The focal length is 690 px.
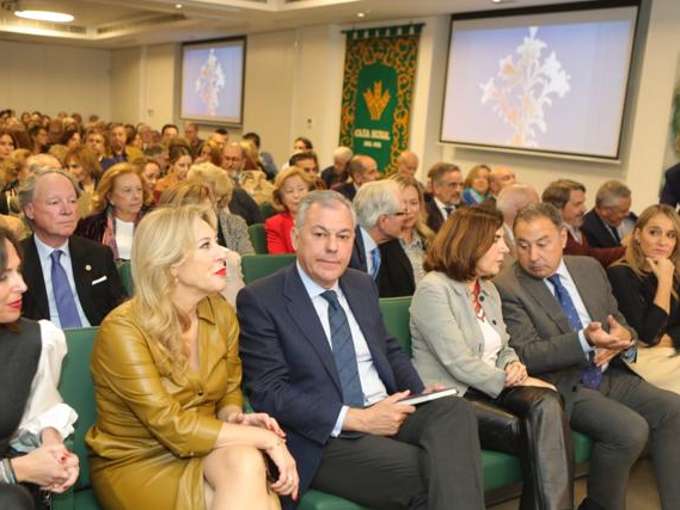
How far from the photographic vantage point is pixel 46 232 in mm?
2873

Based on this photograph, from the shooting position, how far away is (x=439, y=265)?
278 centimetres

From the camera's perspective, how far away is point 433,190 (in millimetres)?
5543

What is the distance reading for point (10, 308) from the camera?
5.67ft

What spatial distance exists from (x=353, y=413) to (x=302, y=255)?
571 millimetres

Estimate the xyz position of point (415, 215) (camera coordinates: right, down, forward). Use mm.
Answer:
(431, -226, 3973)

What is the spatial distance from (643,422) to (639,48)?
5.51 meters

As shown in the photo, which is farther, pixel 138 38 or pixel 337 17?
pixel 138 38

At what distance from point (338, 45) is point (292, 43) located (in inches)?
41.3

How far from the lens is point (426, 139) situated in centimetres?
943

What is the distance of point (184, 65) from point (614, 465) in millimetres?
13829

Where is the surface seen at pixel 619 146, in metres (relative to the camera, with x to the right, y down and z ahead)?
(2.92, -1.14, 7.31)

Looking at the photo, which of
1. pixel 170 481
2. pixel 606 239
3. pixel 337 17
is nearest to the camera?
pixel 170 481

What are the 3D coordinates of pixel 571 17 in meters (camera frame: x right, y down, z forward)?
(2.53, -2.59, 7.61)

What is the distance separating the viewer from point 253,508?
1.77 m

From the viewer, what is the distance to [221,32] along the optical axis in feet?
41.9

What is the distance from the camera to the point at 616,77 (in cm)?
728

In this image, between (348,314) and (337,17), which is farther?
(337,17)

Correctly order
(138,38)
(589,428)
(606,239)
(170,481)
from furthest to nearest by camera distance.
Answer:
(138,38) > (606,239) > (589,428) > (170,481)

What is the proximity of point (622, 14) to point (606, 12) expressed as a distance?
0.19 metres

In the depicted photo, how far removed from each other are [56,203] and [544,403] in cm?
210

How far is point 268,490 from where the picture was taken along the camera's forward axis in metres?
1.92

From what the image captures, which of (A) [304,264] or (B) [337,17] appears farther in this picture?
(B) [337,17]
